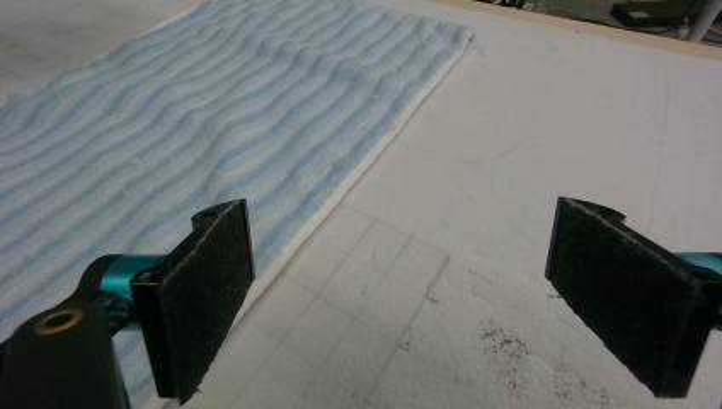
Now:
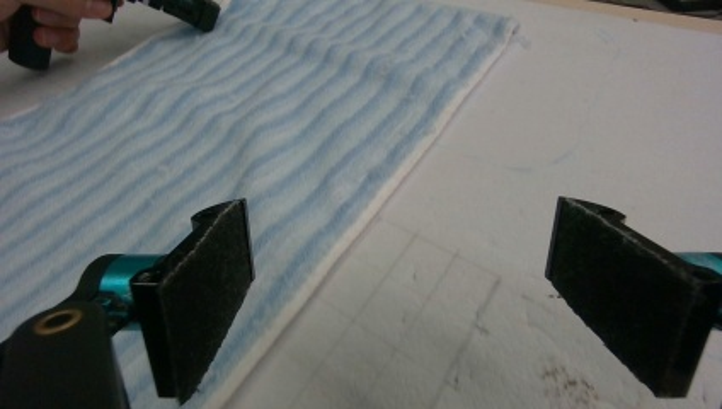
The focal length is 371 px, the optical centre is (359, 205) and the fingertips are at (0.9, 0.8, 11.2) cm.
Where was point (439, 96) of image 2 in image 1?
[400, 97]
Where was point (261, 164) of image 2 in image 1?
[232, 157]
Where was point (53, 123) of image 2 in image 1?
[22, 118]
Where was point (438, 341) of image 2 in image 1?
[393, 311]
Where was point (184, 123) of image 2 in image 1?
[157, 119]
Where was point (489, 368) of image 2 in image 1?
[437, 332]
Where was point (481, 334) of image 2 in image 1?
[431, 304]
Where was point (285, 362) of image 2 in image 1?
[254, 332]
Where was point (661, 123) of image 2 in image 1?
[597, 123]
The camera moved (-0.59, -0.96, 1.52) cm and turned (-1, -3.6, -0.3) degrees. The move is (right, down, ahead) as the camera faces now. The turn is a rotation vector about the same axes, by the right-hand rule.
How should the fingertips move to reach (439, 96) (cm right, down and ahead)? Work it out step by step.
Match in image 1: (400, 97)
Lens distortion: small
With the camera's turn undone = (400, 97) rotated by (1, 3.6, 0.3) degrees = (425, 89)
Parallax in x = 425 - 439 = -14 px
Pixels from centre = 425 - 359 = 66 px
Depth = (focal length * move right - pixels from centre * move ahead) / parallax = (371 * (-0.59) - 66 * 1.52) / (-14) = (-218.89 - 100.32) / (-14) = -319.21 / (-14) = 22.8 cm
Right of the camera = (x - centre x) * depth / focal length = (439 - 359) * 22.8 / 371 = 4.9 cm
Down from the camera = (y - centre y) * depth / focal length = (96 - 205) * 22.8 / 371 = -6.7 cm
Offset = (right, down, depth) - fingertips = (4.9, -6.7, 22.8) - (0.9, 0.8, 11.2) = (4.0, -7.5, 11.6) cm
Would the fingertips close on that exact spot? no
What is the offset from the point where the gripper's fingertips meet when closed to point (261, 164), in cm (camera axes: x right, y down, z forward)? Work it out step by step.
Match in image 1: (232, 157)
Lens distortion: small
With the camera's turn undone = (232, 157) rotated by (1, 3.6, 0.3) degrees = (258, 151)
Parallax in y = 151 - 164 = -13 px
Pixels from centre = 151 - 205 = -54 px
Depth = (focal length * move down - pixels from centre * move ahead) / parallax = (371 * (-0.96) - (-54) * 1.52) / (-13) = (-356.16 - (-82.08)) / (-13) = -274.08 / (-13) = 21.1 cm
Right of the camera = (x - centre x) * depth / focal length = (261 - 359) * 21.1 / 371 = -5.6 cm
Down from the camera = (y - centre y) * depth / focal length = (164 - 205) * 21.1 / 371 = -2.3 cm
Offset = (right, down, depth) - fingertips = (-5.6, -2.3, 21.1) - (0.9, 0.8, 11.2) = (-6.5, -3.1, 9.9) cm
Would the fingertips close on that exact spot? no
